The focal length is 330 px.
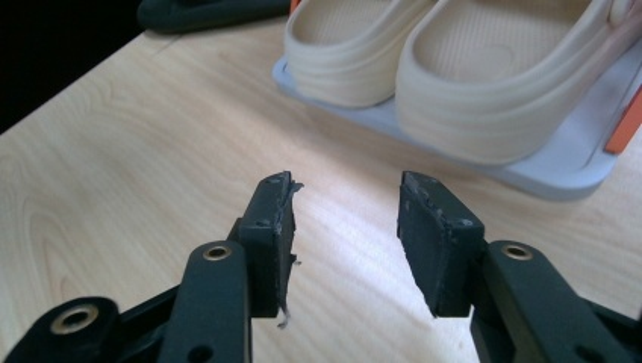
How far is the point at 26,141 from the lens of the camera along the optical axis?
13.68 inches

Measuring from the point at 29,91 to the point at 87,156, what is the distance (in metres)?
0.255

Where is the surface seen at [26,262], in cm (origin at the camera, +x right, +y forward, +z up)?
(-22.1, 24.6, -6.1)

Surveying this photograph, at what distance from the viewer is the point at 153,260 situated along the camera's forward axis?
21.7 cm

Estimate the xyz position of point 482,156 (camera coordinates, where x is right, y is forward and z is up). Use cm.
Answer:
(8.2, 16.7, 1.3)

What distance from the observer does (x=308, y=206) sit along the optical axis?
0.209 m

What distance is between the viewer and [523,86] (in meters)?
0.141

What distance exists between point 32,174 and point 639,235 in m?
0.451

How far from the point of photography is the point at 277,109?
270mm

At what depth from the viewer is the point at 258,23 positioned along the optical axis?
1.183 ft

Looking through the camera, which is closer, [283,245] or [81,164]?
[283,245]

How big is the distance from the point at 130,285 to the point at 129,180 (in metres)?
0.095

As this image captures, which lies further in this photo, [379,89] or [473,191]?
[379,89]

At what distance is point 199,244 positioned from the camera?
215 millimetres

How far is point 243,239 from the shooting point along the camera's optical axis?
0.075 meters

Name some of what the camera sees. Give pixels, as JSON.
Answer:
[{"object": "clogs", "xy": [455, 76]}]

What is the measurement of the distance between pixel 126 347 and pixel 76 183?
0.287 m

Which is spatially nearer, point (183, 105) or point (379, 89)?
point (379, 89)
